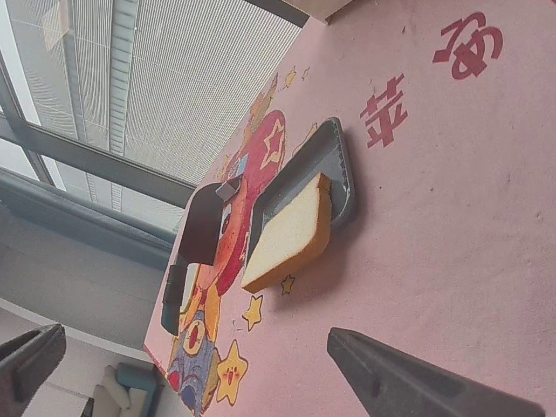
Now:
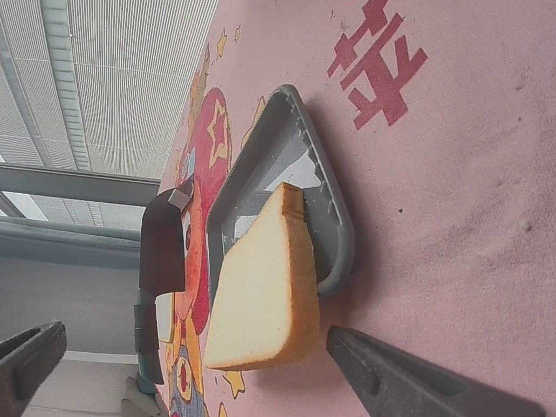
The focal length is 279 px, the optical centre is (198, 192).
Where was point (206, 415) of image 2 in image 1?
[215, 355]
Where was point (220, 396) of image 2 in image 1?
[234, 334]
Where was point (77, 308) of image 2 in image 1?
[78, 285]
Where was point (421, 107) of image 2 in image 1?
[399, 140]
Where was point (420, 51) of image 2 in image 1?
[406, 112]
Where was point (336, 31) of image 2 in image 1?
[370, 92]
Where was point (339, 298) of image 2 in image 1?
[342, 232]
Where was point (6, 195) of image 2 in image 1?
[45, 161]
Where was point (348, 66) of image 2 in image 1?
[371, 113]
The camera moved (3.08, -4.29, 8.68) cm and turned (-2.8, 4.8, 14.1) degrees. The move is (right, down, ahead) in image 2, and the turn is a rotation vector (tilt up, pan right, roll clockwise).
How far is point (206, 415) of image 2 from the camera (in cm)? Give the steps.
Same point in image 1: (215, 355)
Lens distortion: too large to triangulate
Depth by eye: about 22.4 cm
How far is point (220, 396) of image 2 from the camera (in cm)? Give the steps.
Same point in image 1: (234, 334)
Lens distortion: too large to triangulate
Depth by eye: about 20.0 cm
